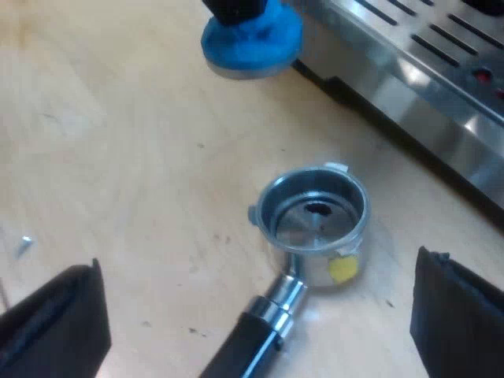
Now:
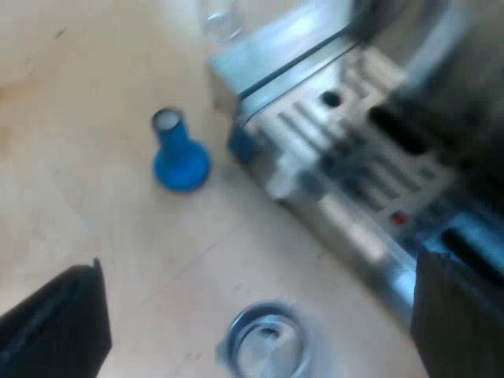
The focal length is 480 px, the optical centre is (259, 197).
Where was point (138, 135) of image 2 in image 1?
[156, 30]
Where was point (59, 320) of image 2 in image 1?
on the gripper
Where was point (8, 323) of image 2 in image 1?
on the gripper
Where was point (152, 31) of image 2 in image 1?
out of view
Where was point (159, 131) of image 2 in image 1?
out of view
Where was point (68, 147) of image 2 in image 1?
[81, 40]
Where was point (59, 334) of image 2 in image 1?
on the gripper
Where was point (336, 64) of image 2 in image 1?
out of view
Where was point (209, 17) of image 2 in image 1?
out of view
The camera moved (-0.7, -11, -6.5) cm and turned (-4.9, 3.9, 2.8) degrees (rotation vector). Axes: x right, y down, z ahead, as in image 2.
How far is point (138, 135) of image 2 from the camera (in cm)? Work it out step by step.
In image 1: (156, 30)
Lens distortion: small
Corrected for the turn = (156, 30) rotated by (4.9, -3.9, -2.8) degrees = (107, -15)
Disparity in y = -15 − 135 = -150 px
Pixels from centre = -15 − 197 = -212 px
Depth = (focal length × move down − pixels from centre × move ahead) ÷ disparity = (480 × (-11) − (-212) × (-6.5)) ÷ (-150) = (-5280 − 1378) ÷ (-150) = -6658 ÷ (-150) = 44.4 cm
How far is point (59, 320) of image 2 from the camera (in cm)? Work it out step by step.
In image 1: it moves with the camera, so can't triangulate
Depth ≈ 8.4 cm
